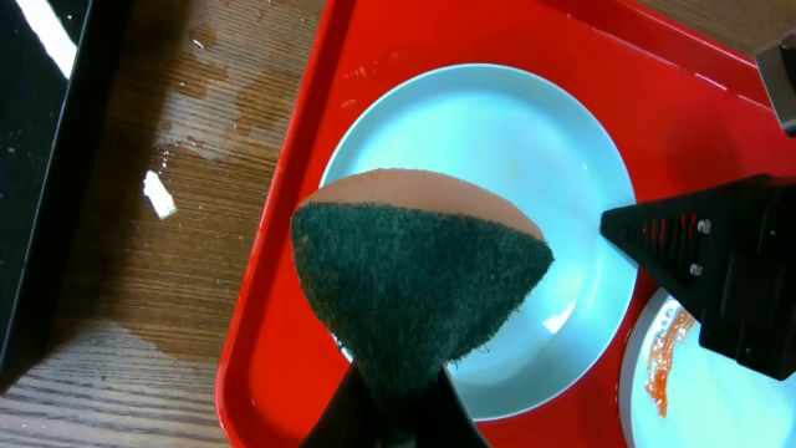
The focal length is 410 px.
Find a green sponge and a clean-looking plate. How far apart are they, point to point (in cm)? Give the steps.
Green sponge: pixel (418, 275), depth ≈ 6.9 cm
Clean-looking plate: pixel (479, 123), depth ≈ 22.7 cm
Offset across the image ≈ 7.8 cm
Depth offset = 22.7 − 6.9 = 15.8 cm
Straight-line distance = √(offset across the image² + depth offset²) = √(7.8² + 15.8²) = 17.6 cm
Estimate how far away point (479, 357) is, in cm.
23.2
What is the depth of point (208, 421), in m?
0.20
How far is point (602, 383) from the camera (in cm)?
25.2
